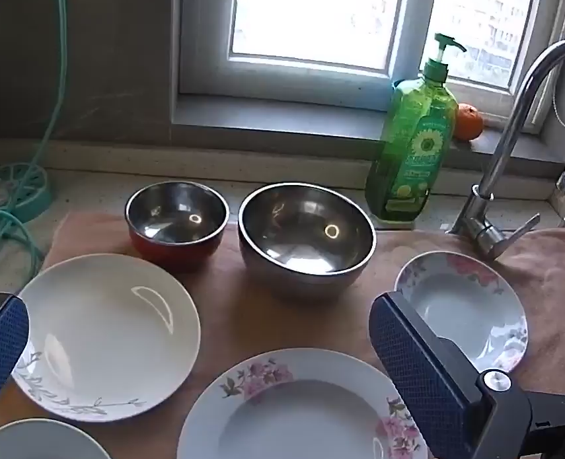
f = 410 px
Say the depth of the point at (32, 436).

222 millimeters.

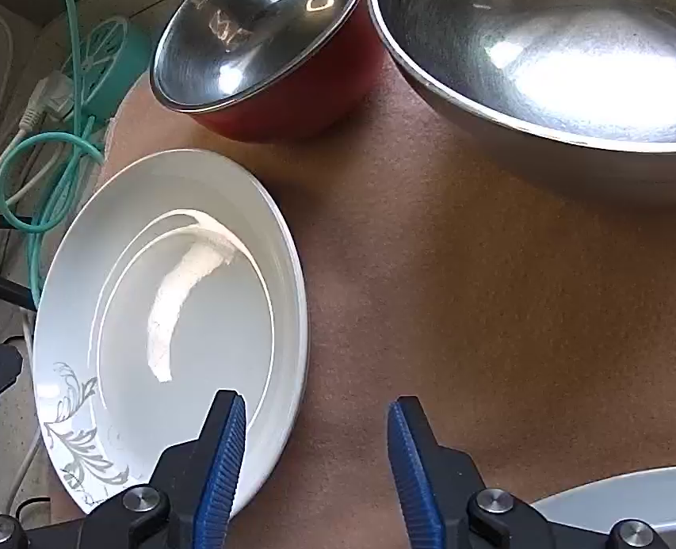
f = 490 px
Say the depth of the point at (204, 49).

213 millimeters.

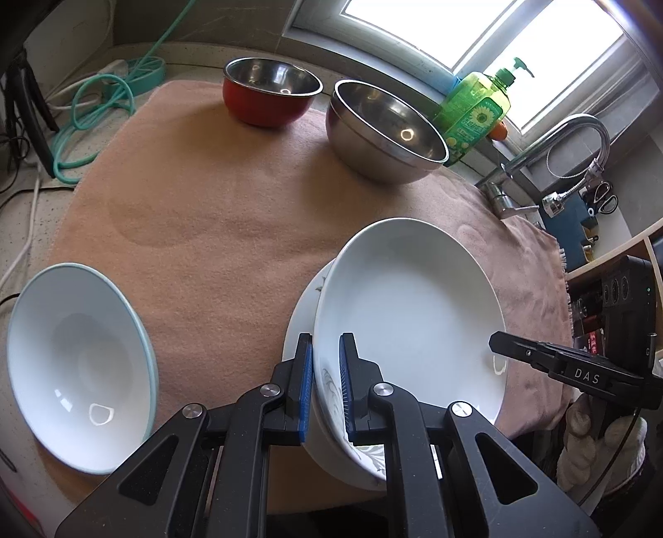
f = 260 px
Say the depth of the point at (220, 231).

183 millimeters.

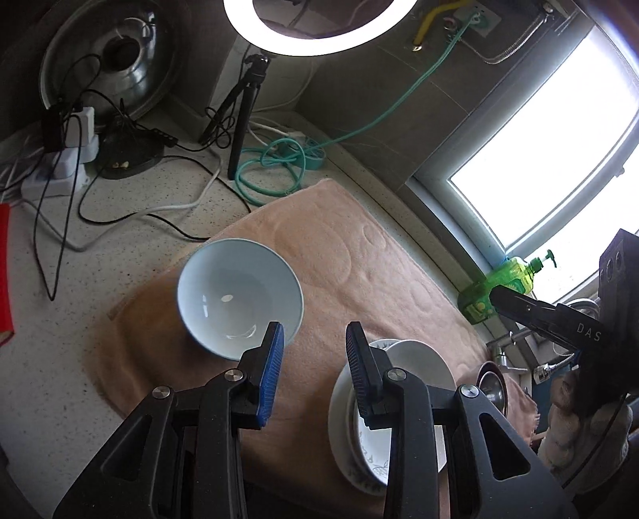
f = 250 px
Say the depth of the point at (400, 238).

561 millimeters.

